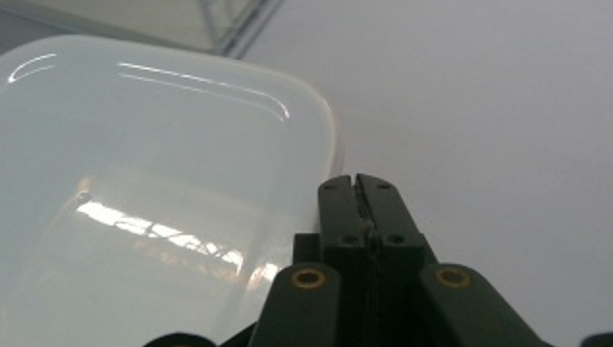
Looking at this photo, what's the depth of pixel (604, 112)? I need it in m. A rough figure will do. Maybe 0.19 m.
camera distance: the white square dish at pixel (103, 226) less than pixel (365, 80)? Yes.
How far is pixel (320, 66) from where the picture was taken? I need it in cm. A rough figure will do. It's roughly 22 cm from the lens.
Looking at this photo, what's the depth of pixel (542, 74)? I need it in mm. Depth: 208 mm.
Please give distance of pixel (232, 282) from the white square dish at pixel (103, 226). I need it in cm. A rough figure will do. They're about 6 cm apart.
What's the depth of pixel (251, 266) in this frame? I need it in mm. The depth is 168 mm.
